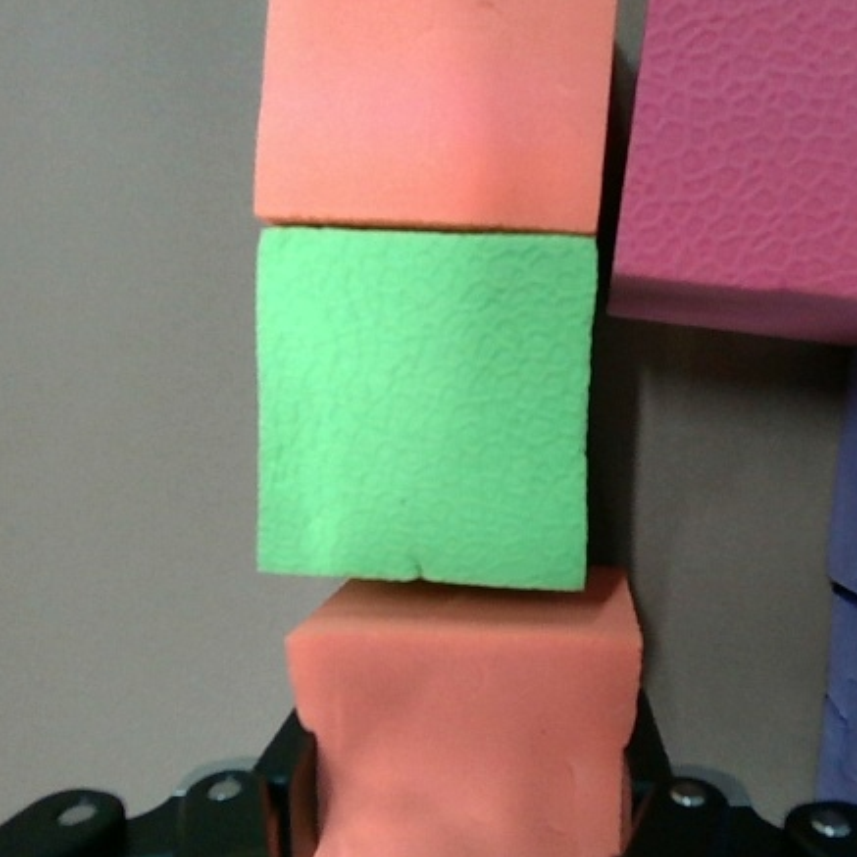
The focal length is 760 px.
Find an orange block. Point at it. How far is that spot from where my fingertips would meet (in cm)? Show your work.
Where the fingertips would meet: at (476, 746), depth ≈ 16.4 cm
Orange block: at (428, 102), depth ≈ 12.7 cm
Forward = object depth - fingertip depth = 12.7 - 16.4 = -3.7 cm
Right of the fingertips ≈ -0.6 cm
Down from the fingertips ≈ -12.2 cm
Total distance = √(forward² + right² + down²) = √((-3.7)² + (-0.6)² + (-12.2)²) = 12.8 cm
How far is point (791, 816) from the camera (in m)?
0.109
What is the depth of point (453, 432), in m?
0.131
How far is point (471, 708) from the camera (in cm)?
12.9
